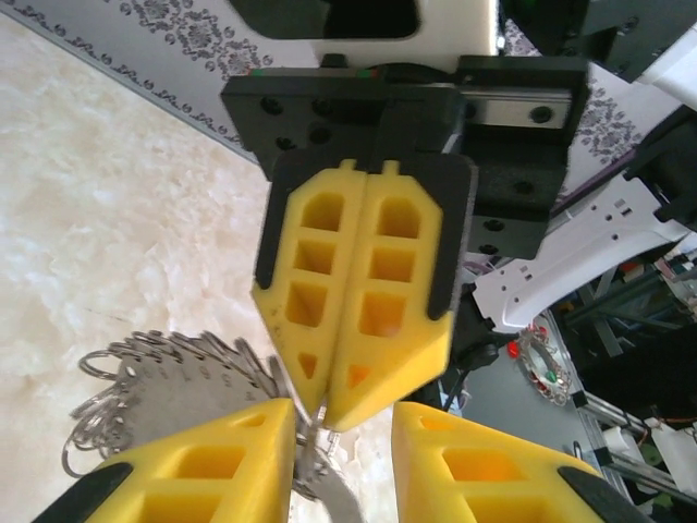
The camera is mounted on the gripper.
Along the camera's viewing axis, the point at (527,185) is 0.131 meters out.
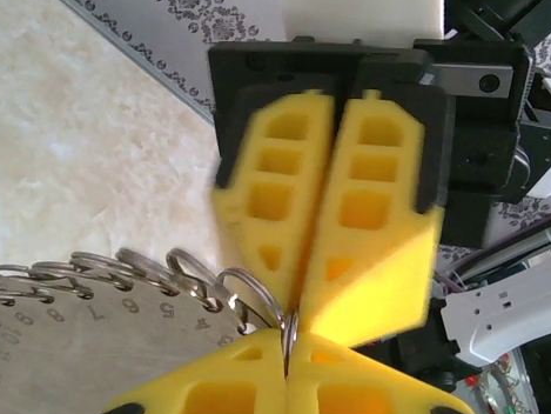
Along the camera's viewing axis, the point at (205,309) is 0.118 meters out.
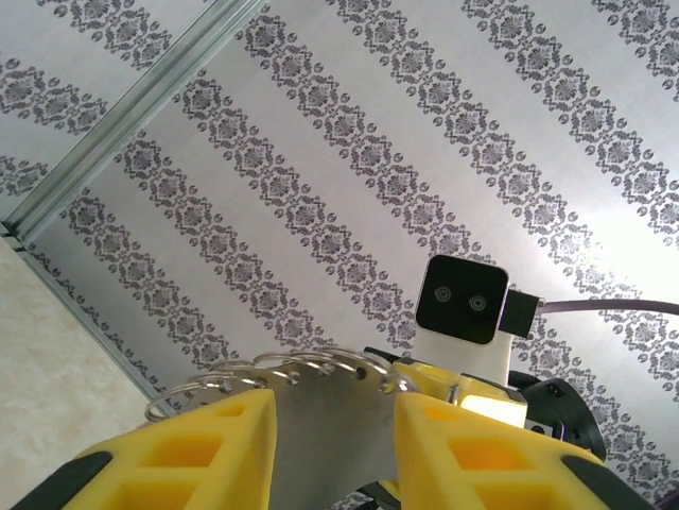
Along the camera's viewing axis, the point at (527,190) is 0.617 meters out.
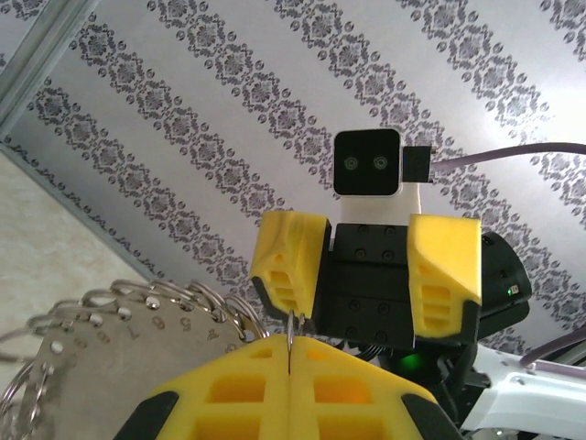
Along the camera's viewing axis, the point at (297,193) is 0.624 meters out.
